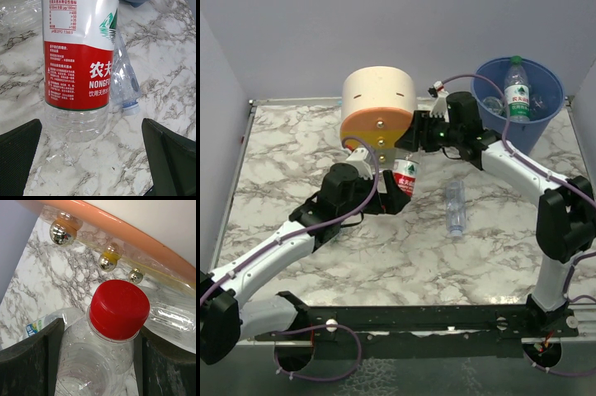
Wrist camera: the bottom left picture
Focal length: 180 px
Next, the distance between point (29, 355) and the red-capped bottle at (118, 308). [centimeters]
5.2 centimetres

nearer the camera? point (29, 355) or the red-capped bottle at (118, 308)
Point (29, 355)

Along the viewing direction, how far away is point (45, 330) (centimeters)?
11.5 centimetres

